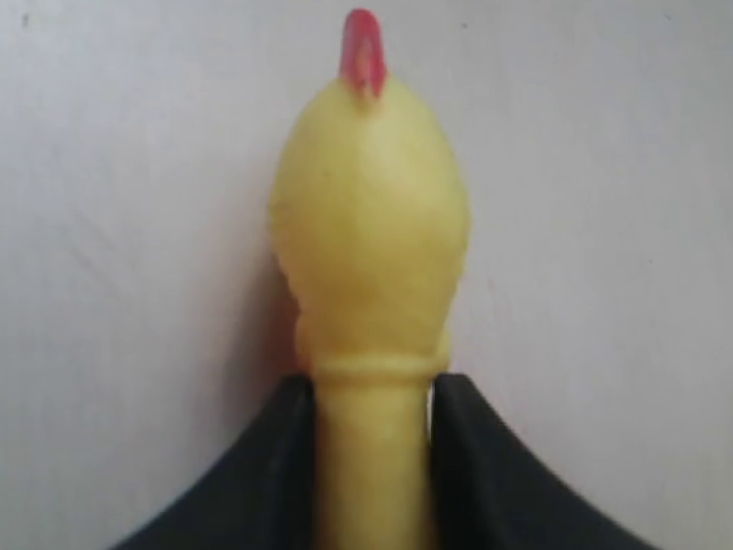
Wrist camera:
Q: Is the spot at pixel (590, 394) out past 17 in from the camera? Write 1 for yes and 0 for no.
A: 0
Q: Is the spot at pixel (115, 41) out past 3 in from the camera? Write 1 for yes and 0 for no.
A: 1
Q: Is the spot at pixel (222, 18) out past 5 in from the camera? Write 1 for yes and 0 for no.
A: 1
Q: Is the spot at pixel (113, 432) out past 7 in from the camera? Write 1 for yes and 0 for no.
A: 0
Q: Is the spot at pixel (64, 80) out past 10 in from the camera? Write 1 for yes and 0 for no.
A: 0
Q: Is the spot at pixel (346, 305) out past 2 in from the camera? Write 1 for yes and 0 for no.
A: 1
